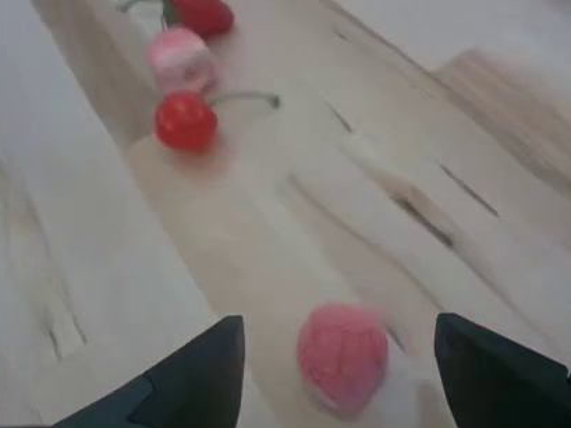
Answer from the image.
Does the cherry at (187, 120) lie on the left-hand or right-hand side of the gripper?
Left.
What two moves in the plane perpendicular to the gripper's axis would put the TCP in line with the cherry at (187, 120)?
Left: 0.056 m and up: 0.042 m.
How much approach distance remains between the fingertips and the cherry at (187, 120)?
0.093 m.
